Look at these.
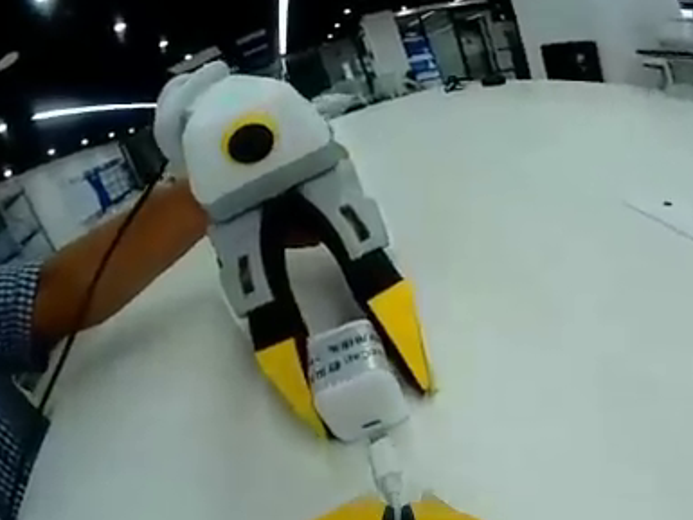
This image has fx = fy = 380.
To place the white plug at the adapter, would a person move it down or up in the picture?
Up.
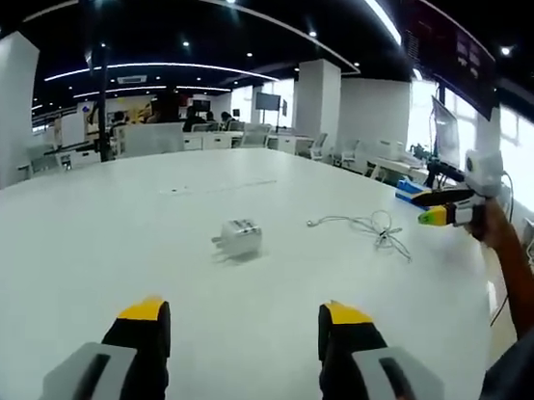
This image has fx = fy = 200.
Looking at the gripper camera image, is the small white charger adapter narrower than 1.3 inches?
No.
